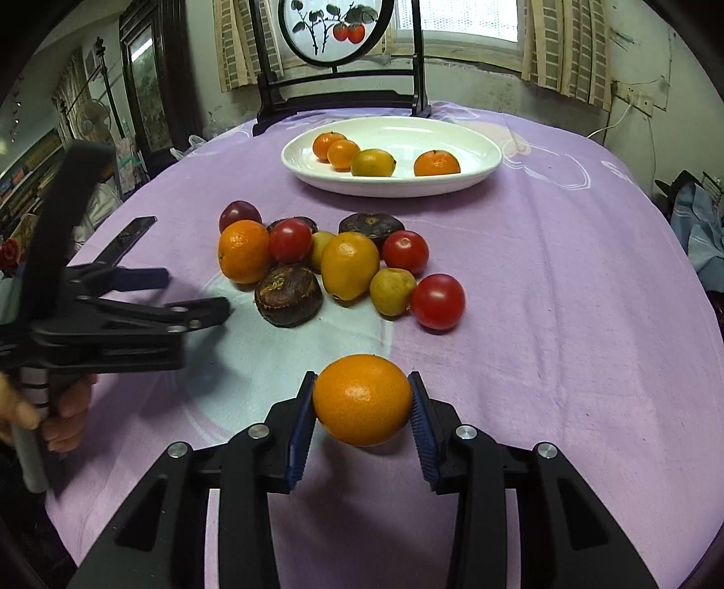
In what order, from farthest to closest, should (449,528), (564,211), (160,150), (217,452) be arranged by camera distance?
(160,150) → (564,211) → (449,528) → (217,452)

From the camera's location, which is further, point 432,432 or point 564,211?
point 564,211

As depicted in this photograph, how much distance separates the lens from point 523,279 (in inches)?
6.84

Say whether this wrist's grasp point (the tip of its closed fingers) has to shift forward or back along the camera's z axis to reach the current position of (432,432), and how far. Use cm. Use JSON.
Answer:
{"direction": "back", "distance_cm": 5.2}

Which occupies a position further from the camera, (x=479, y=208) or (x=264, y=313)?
(x=479, y=208)

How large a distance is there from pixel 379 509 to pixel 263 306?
126 millimetres

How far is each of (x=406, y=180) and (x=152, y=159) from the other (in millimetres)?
1920

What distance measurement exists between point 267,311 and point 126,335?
84 millimetres

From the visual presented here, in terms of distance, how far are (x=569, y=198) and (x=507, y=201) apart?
0.302 ft

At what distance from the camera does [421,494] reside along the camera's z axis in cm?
10.2

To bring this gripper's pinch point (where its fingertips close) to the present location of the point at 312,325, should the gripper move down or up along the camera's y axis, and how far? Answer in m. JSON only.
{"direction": "up", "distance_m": 0.026}

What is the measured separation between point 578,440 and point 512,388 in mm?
50

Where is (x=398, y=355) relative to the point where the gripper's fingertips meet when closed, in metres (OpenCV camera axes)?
(0.018, -0.011, 0.019)

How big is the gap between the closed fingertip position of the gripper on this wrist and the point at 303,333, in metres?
0.05

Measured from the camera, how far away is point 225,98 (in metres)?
1.05

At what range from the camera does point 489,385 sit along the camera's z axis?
131mm

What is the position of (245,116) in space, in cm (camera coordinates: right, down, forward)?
(-62.1, -101.2, 111.8)

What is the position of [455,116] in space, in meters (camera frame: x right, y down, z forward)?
(0.176, -0.368, 0.421)

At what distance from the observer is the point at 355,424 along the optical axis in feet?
0.30

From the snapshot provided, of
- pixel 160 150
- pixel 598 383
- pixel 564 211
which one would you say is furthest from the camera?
pixel 160 150

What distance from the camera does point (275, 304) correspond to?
15.5cm

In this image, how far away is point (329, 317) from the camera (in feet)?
0.55

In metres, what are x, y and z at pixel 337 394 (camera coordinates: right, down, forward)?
(-0.009, 0.030, 0.093)

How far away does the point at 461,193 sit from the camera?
246mm

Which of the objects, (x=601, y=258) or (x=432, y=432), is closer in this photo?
(x=432, y=432)

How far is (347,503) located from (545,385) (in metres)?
0.12

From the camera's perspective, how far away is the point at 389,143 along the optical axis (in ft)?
1.10
